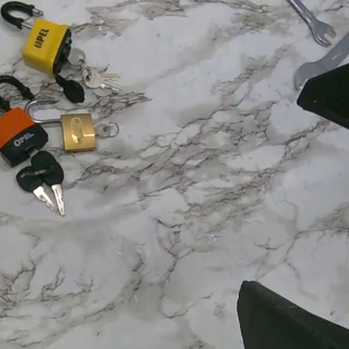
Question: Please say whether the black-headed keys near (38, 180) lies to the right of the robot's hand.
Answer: No

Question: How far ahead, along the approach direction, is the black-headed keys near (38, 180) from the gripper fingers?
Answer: ~21.8 centimetres

